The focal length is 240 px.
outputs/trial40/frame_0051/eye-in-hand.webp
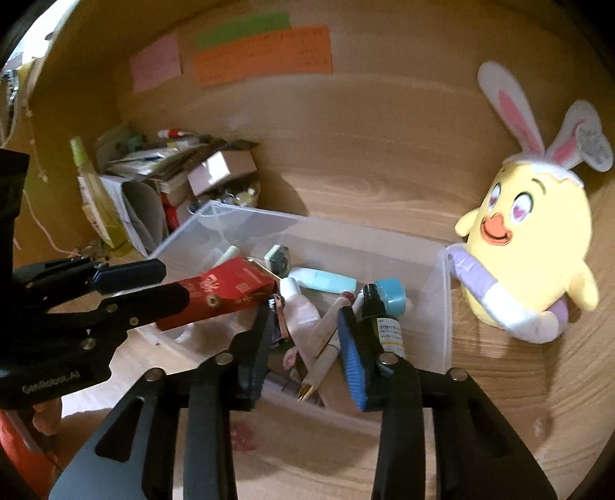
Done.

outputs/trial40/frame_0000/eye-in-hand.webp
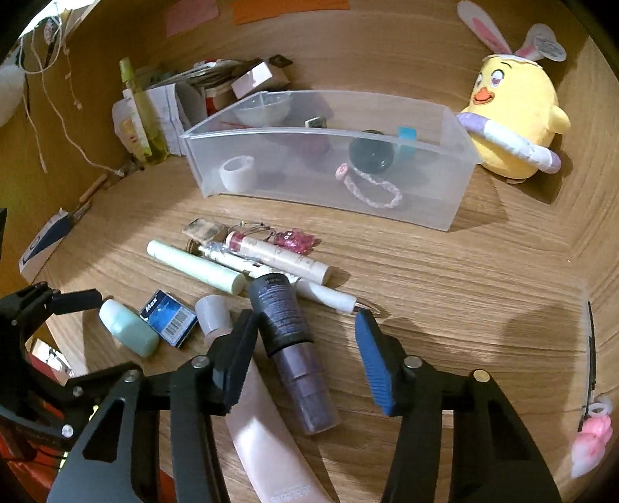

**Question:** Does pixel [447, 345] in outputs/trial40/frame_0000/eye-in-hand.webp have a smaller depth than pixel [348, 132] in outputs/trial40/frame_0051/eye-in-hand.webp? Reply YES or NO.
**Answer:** YES.

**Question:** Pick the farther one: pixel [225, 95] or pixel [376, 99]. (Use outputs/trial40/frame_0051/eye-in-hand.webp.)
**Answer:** pixel [225, 95]

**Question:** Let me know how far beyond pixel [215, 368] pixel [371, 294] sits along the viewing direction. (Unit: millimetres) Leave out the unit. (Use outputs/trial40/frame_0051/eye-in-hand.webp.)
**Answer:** 141

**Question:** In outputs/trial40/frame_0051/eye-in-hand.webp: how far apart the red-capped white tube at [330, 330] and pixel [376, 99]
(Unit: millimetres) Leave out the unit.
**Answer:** 251

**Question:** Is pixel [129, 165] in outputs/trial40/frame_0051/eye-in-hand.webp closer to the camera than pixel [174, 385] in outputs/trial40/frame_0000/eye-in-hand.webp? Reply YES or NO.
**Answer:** NO.

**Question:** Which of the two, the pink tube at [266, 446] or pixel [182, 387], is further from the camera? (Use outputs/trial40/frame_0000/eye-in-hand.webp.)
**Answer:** pink tube at [266, 446]

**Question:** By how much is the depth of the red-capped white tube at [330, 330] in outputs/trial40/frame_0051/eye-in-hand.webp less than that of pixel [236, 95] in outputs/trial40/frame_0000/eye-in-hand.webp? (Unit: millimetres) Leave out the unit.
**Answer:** 133

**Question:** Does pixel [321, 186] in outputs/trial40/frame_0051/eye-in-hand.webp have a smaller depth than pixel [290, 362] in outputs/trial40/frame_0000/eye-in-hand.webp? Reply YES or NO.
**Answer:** NO.

